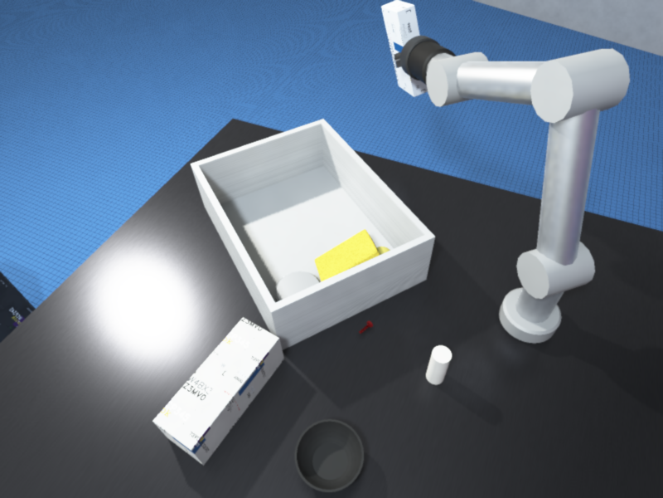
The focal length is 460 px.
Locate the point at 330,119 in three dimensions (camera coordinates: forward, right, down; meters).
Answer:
(2.514, -0.007, -0.704)

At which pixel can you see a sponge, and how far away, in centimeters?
(346,256), 82.5 centimeters

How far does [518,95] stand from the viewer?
24.12 inches

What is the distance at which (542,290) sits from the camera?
667 mm

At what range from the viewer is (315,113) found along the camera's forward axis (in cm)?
256.0

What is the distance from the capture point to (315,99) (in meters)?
2.654

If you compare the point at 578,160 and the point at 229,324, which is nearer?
the point at 578,160

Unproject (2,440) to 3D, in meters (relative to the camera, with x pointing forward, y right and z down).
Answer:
(0.692, -0.496, 0.287)

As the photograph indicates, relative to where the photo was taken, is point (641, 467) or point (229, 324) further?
point (229, 324)

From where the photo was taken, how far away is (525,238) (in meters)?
0.920

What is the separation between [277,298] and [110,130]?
2.168 meters

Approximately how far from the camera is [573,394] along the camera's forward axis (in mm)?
710

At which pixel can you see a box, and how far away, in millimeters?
[220, 390], 659 millimeters

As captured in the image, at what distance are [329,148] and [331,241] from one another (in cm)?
22.0

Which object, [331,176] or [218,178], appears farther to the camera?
[331,176]

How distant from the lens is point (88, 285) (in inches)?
34.57

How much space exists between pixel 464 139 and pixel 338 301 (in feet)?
6.103

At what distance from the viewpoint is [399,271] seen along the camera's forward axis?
2.599ft

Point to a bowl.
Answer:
[329, 456]

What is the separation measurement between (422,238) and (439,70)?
0.877ft
